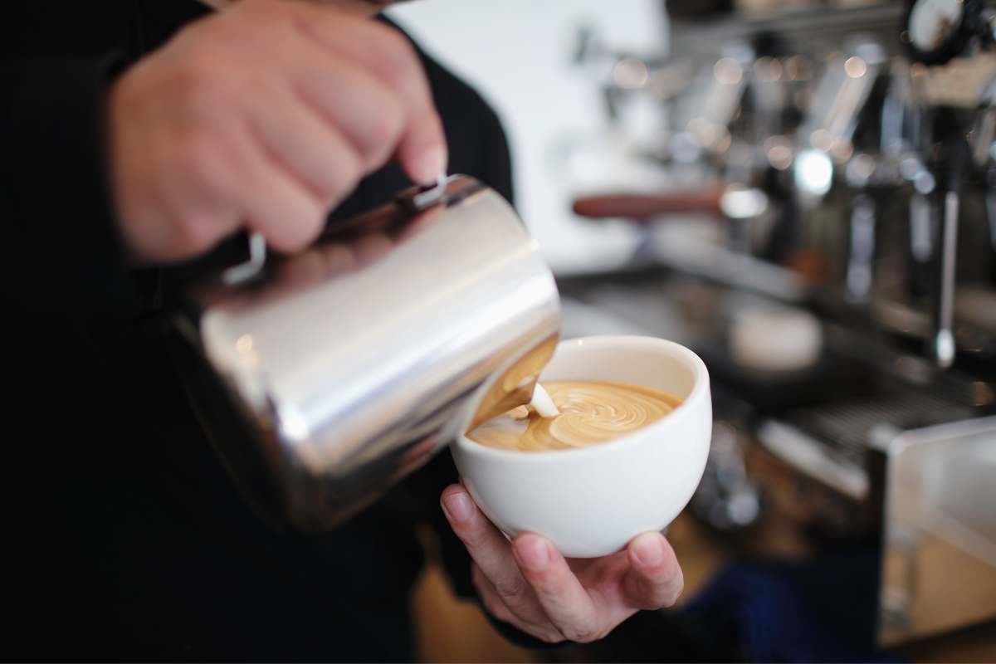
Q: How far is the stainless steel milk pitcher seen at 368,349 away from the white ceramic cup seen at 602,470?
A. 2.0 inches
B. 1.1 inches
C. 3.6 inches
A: C
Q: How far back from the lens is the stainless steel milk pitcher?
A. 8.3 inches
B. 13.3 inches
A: B
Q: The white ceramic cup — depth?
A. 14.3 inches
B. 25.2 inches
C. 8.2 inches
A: A
